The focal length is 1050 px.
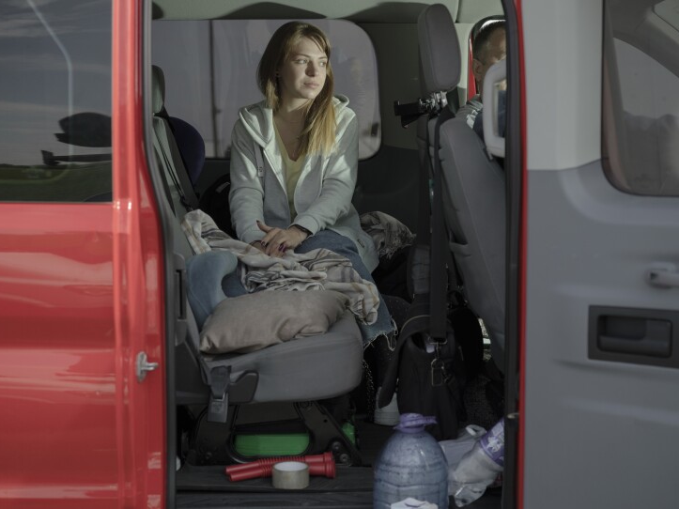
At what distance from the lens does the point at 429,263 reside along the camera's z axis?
325 cm

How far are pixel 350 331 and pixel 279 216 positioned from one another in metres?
0.96

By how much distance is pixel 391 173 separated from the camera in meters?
4.55

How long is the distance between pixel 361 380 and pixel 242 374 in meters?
0.60

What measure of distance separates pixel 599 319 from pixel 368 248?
5.59 ft

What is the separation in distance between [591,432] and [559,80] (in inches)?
30.0

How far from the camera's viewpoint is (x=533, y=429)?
2315 millimetres

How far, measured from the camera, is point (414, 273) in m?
3.48

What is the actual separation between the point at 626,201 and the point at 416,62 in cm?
235

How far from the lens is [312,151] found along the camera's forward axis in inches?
154

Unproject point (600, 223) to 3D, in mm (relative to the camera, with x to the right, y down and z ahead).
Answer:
(552, -67, 2217)

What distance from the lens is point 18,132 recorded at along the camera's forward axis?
7.72 feet

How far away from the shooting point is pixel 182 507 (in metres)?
2.77

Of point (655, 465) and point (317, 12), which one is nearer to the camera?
point (655, 465)

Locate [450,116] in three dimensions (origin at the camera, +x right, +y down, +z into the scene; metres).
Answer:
(0.33, -0.41, 3.13)

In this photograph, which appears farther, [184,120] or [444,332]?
[184,120]

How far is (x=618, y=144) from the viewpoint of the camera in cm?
229

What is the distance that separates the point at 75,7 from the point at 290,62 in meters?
1.75

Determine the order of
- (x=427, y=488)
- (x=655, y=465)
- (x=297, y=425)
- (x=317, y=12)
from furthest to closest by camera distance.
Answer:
1. (x=317, y=12)
2. (x=297, y=425)
3. (x=427, y=488)
4. (x=655, y=465)

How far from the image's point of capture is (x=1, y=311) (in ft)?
7.72

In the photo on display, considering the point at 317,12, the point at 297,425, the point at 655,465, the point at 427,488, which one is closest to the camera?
the point at 655,465

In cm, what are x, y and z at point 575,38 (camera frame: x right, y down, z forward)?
(51, -47, 227)

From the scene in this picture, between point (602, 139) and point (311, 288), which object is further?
point (311, 288)
